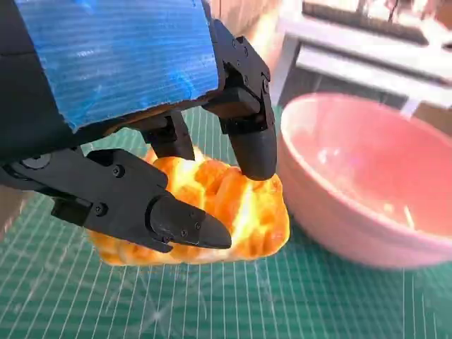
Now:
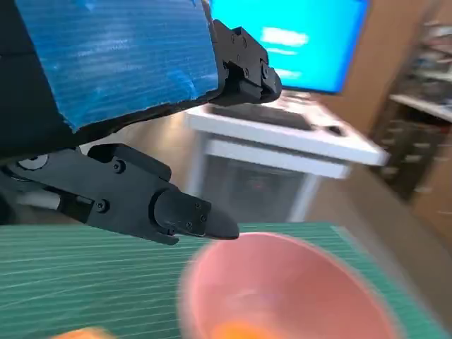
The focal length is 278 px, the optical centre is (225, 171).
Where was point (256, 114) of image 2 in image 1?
[359, 21]
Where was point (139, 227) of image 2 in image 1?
on the gripper
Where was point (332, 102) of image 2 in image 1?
out of view
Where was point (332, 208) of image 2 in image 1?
hidden
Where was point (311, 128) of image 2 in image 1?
[425, 42]
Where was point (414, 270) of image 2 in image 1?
out of view
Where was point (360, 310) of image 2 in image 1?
out of view
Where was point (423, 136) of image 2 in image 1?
out of view
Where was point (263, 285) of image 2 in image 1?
[351, 152]
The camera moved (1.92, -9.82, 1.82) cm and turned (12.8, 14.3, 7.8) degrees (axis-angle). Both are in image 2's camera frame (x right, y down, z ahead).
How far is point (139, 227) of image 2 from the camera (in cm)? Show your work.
Same point in image 1: it moves with the camera, so can't triangulate
Depth ≈ 9.3 cm
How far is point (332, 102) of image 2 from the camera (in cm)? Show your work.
Same point in image 1: out of view, so can't triangulate
Depth ≈ 282.8 cm
